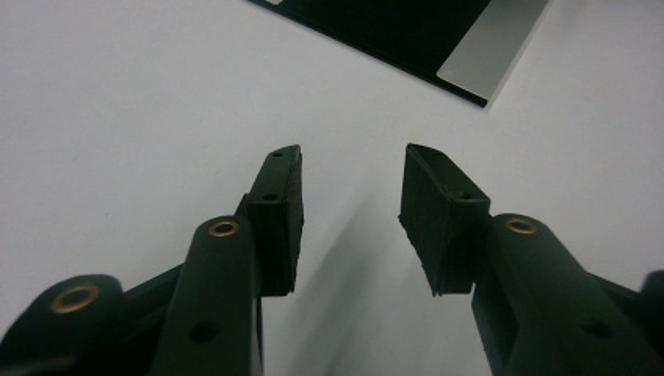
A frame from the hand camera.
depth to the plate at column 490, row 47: 7.6 inches
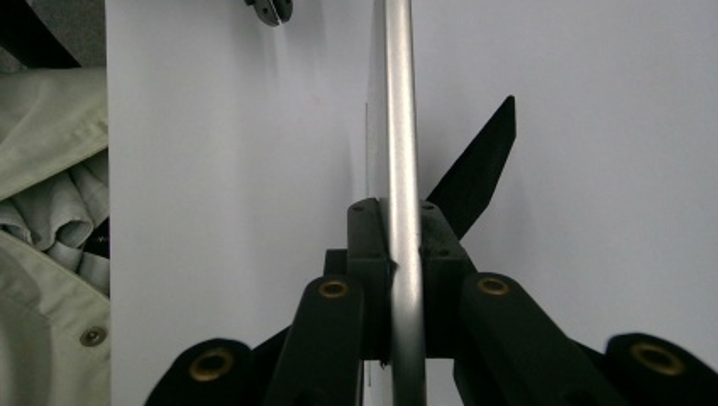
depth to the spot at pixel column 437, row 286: 3.1 inches
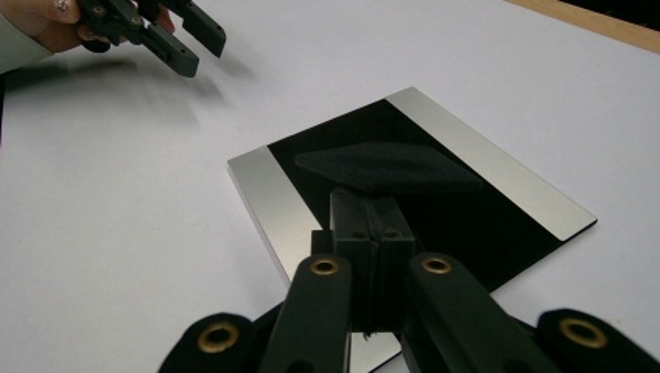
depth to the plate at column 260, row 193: 8.4 inches
